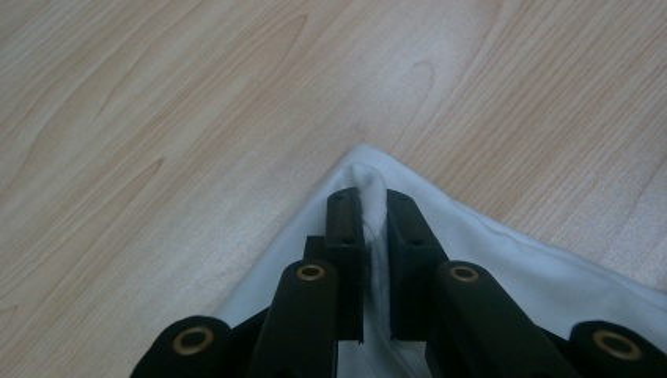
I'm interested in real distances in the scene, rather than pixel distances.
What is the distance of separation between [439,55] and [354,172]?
0.229 feet

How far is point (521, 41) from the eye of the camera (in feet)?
0.488

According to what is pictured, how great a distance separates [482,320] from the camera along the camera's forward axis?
0.055 metres

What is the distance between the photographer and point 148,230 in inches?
6.01

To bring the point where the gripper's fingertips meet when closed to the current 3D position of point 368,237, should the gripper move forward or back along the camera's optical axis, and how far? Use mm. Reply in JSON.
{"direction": "back", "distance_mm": 23}

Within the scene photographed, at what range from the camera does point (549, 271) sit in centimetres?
10.3

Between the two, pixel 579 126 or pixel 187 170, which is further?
pixel 187 170

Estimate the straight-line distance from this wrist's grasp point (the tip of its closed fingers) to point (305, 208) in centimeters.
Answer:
3.3

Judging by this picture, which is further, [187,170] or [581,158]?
[187,170]

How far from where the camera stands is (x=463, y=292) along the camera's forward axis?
0.063 meters

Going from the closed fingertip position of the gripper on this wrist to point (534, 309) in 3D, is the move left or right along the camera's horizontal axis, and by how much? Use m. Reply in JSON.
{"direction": "right", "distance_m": 0.051}

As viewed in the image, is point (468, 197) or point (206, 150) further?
point (206, 150)

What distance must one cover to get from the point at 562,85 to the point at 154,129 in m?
0.184

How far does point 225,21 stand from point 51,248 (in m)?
0.138

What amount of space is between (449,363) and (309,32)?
6.06 inches

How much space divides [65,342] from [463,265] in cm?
16.8

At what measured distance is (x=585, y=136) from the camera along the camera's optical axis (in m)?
0.135

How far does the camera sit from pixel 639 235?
0.124 meters

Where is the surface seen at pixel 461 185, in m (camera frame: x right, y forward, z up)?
(0.051, 0.137, 0.002)

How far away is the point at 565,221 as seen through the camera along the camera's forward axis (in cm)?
12.8

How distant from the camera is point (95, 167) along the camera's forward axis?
0.165 meters

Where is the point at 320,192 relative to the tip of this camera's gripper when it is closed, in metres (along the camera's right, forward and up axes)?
(-0.015, 0.026, 0.006)

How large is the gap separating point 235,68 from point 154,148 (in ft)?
0.179

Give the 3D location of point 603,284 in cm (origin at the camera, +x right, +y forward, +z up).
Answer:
(7.7, 9.7, -2.7)

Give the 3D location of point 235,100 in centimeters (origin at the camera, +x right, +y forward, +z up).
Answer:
(-4.7, 16.3, 4.3)
